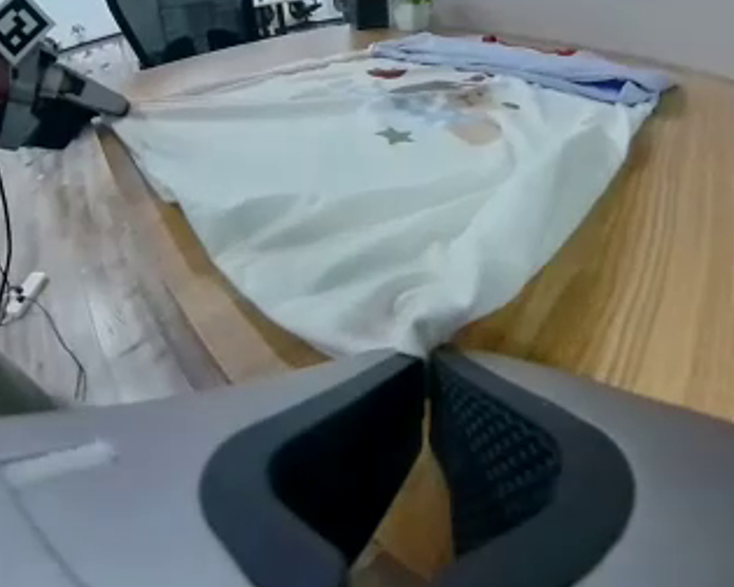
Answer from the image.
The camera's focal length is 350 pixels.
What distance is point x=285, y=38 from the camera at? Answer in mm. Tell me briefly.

685 mm, roughly.

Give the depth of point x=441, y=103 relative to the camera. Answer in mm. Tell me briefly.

Approximately 284 mm.

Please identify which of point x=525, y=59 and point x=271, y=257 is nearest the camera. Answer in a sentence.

That's point x=271, y=257.

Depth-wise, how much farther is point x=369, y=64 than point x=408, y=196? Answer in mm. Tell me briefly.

Just about 238 mm.

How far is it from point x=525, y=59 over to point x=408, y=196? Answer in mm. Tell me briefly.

Roughly 355 mm.

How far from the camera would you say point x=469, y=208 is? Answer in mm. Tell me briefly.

About 173 mm from the camera.

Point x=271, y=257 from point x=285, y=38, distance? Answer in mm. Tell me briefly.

Straight line: 781 mm.

